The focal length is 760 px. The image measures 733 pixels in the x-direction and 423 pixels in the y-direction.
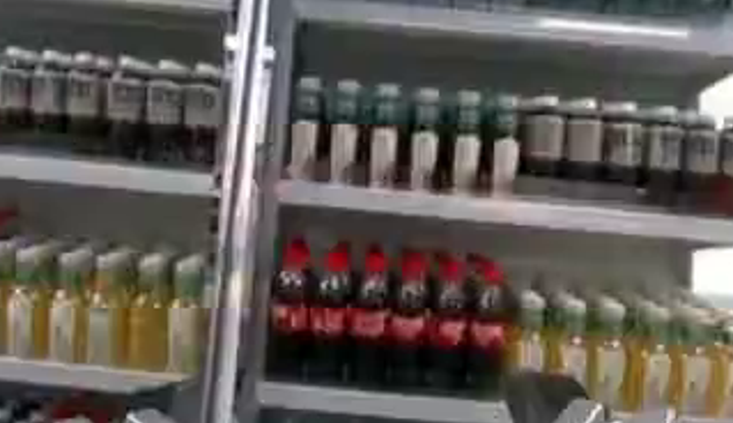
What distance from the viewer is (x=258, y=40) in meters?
1.251

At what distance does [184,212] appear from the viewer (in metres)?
1.643

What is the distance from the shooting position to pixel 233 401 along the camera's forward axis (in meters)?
1.261

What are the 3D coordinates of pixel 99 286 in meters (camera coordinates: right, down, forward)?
(-0.482, 0.135, 1.353)

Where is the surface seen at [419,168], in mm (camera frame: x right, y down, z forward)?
(94, -76, 1397)

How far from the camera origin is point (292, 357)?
1370 mm

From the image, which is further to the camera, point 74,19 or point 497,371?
point 74,19

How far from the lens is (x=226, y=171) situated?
124.4cm

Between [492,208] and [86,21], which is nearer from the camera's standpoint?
[492,208]

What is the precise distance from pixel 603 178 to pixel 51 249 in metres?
1.054

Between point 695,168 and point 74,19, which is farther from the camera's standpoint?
point 74,19

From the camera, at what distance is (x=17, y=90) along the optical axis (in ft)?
4.536

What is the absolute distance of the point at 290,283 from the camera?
136.2 centimetres

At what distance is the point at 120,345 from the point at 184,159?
36.0 centimetres

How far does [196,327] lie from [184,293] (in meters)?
0.065

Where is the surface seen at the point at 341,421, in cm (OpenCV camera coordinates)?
(-5.3, 43.0, 154.7)

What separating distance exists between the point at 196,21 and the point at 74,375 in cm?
71.4

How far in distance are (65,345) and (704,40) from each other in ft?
4.208

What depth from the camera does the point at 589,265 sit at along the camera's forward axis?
1.702 metres

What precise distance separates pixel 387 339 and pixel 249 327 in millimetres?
248

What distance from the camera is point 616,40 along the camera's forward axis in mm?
1408
